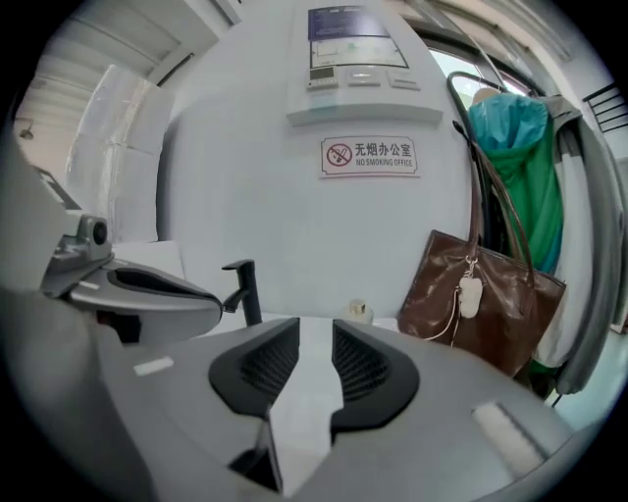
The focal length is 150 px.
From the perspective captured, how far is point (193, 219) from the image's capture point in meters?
0.439

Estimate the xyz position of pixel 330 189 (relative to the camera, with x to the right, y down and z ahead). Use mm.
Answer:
(36, -144, 352)

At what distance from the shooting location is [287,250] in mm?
389

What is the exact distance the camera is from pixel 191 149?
1.359 ft

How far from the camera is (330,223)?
0.361 m

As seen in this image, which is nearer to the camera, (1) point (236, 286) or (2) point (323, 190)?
(2) point (323, 190)

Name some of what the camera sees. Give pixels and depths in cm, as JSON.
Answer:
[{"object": "bottle", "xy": [358, 312], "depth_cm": 26.9}]

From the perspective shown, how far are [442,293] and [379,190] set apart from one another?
0.901ft

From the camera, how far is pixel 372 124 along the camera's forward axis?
0.308 metres

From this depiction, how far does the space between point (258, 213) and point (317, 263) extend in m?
0.214

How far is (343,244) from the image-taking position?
0.360 meters

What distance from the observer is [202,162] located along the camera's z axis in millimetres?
410

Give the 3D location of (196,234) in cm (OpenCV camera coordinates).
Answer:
(-42.4, -4.6, 44.4)

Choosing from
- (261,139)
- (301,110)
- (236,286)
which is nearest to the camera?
(301,110)

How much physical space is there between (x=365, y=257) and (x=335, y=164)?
0.246 meters

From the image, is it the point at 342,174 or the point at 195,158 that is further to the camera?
the point at 195,158

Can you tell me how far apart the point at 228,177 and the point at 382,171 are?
1.458 feet

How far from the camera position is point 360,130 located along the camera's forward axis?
1.041 feet
